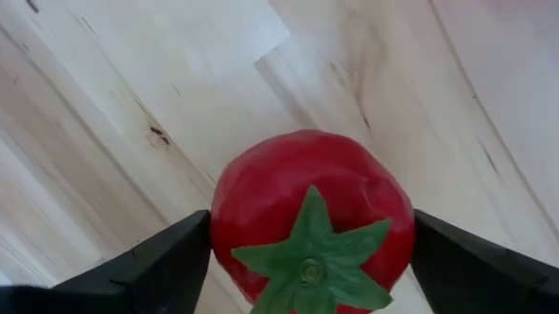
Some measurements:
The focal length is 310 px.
Question: Figure out the distance from the fingertips to the red tomato at (310,232). (in cm) Number only.
Answer: 2.7

